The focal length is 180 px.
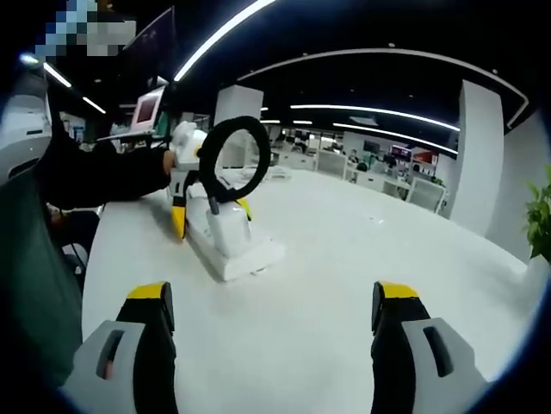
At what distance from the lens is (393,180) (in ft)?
6.47

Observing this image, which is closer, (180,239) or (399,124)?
(180,239)

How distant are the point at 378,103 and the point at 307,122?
224.8 cm

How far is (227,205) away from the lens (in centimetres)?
18.6

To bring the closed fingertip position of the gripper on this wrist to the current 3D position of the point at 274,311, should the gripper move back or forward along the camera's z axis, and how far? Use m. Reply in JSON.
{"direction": "forward", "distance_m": 0.023}

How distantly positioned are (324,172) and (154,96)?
7.311 ft

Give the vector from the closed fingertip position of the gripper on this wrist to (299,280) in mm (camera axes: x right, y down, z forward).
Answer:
(19, 32, 77)

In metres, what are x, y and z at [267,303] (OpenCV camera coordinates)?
(-0.007, 0.093, 0.160)

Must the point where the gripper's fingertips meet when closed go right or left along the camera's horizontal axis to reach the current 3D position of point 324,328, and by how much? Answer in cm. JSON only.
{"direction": "right", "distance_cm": 3.5}

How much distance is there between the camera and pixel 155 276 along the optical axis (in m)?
0.15

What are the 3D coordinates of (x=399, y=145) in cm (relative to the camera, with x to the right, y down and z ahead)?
(368.5, -183.1, 422.8)

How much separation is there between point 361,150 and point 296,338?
17.831ft

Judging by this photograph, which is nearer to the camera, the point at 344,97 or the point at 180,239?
the point at 180,239

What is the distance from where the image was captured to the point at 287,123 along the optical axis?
5.08 metres

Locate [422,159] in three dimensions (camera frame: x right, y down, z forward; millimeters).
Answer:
(4393, -1406, 3941)

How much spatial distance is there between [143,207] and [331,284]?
1.235ft

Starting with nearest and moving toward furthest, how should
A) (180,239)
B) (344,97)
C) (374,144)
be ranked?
(180,239) < (344,97) < (374,144)

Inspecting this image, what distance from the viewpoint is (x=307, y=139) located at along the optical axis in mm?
4830

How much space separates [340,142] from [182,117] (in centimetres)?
497.7

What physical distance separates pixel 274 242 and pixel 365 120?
17.642ft

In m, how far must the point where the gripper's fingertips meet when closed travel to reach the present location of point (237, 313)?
0.06

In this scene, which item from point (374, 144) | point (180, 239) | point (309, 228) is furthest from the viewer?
point (374, 144)

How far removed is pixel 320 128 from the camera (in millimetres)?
4970

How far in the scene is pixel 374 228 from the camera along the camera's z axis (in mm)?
408

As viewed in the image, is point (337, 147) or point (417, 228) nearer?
point (417, 228)

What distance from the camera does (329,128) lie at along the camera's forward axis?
15.904 ft

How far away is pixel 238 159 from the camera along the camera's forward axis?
4.67 meters
